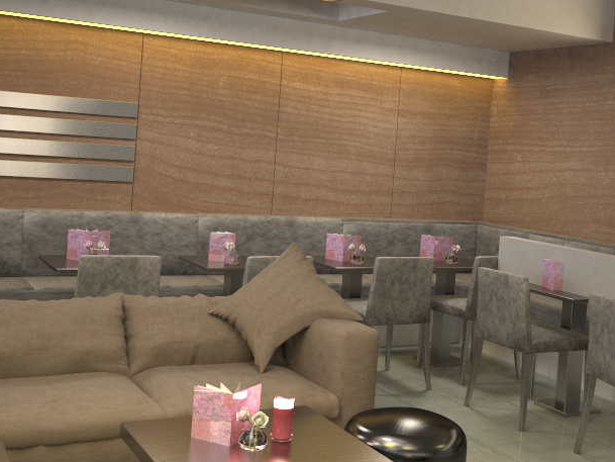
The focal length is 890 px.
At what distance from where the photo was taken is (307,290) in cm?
378

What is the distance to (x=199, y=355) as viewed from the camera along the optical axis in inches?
148

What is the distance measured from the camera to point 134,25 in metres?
5.49

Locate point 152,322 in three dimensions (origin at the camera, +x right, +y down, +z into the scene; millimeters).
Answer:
(-621, 368, 3726)

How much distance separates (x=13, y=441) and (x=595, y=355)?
246cm

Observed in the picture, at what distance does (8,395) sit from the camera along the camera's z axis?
324 cm

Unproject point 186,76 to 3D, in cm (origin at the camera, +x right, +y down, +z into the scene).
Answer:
(-79, -101, 586)

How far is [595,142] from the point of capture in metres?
5.90

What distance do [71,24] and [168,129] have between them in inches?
34.5

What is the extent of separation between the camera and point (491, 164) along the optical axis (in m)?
6.93

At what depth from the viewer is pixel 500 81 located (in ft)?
22.4

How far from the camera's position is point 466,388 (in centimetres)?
521

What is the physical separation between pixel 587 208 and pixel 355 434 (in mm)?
3555

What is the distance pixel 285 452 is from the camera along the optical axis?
2.75 meters

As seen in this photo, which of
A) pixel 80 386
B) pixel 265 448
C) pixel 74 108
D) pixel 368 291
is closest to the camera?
pixel 265 448

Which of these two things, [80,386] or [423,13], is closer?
[80,386]

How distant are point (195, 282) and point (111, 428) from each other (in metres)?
2.44

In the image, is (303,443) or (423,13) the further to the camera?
(423,13)

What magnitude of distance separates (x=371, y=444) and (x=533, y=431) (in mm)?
1829

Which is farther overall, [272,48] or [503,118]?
[503,118]

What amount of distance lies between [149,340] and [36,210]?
205 centimetres

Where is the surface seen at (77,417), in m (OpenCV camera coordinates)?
(-0.77, 0.62, 3.13)

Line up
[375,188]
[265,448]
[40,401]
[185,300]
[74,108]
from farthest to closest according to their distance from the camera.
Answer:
[375,188]
[74,108]
[185,300]
[40,401]
[265,448]
